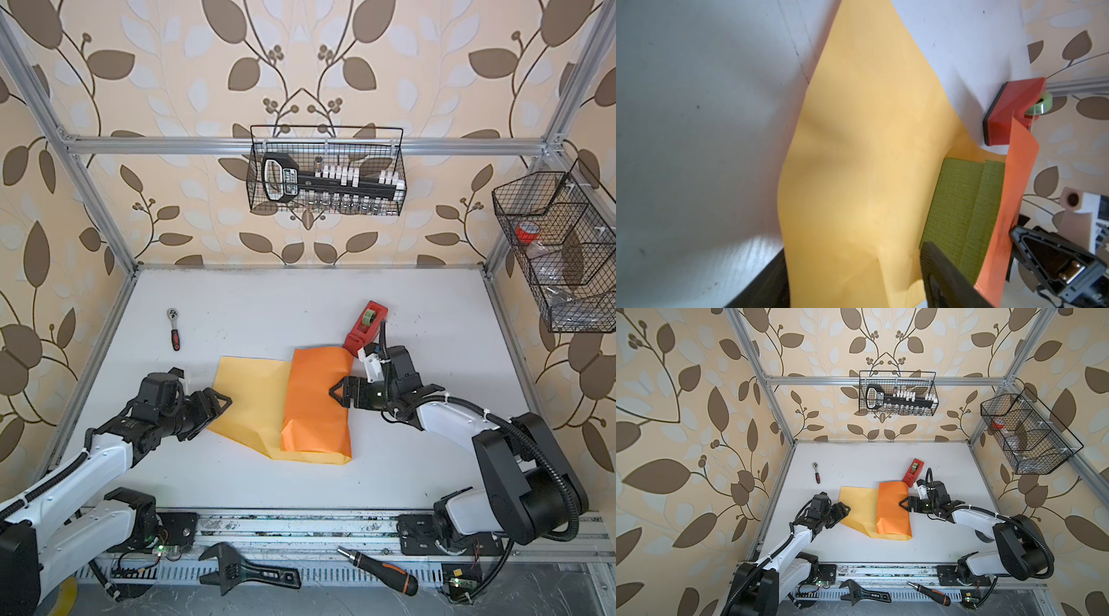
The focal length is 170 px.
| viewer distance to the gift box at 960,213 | 211 millimeters |
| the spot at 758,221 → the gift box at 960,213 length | 215 millimeters |
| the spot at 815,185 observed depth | 126 millimeters |
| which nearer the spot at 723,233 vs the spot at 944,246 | The spot at 723,233 |
